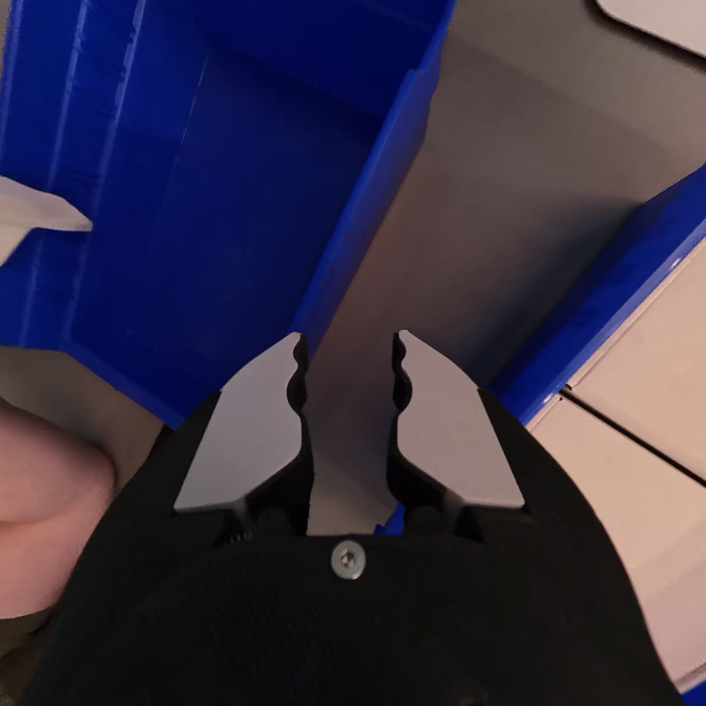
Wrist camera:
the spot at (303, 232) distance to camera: 23 centimeters.
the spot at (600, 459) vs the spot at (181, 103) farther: The spot at (181, 103).
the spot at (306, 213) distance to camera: 23 centimeters.
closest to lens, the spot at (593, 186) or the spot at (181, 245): The spot at (593, 186).
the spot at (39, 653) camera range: 40 centimeters.
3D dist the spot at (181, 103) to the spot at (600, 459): 38 centimeters.
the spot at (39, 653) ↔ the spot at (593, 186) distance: 80 centimeters.
